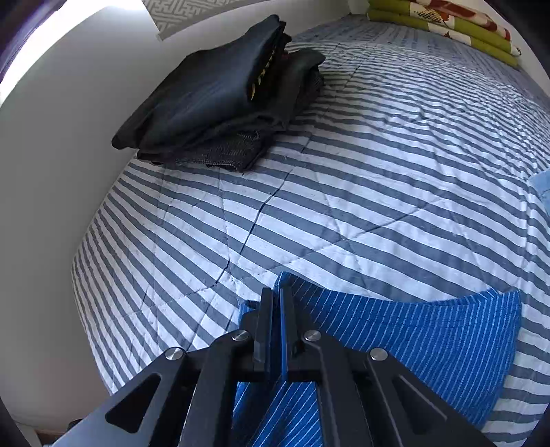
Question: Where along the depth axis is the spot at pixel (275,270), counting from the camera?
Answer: 6.7 in

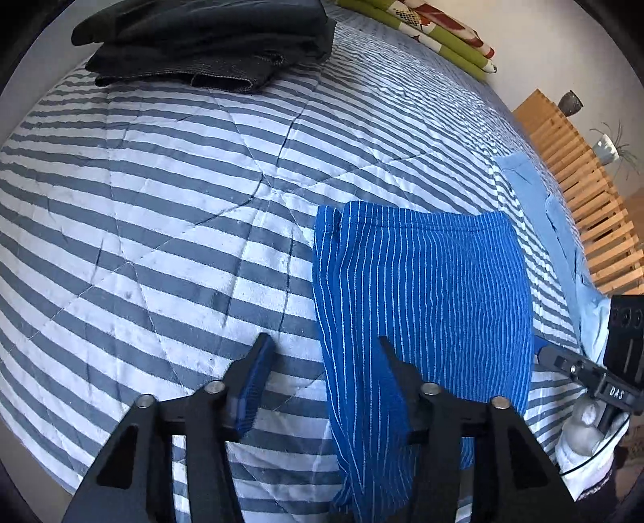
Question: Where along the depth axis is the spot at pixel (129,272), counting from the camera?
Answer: 4.0 in

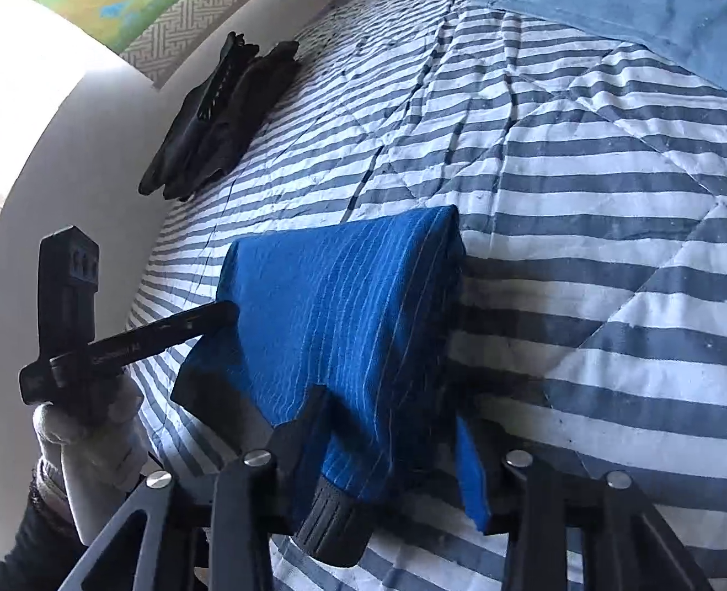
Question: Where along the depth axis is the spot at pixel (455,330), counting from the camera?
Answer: 4.8 in

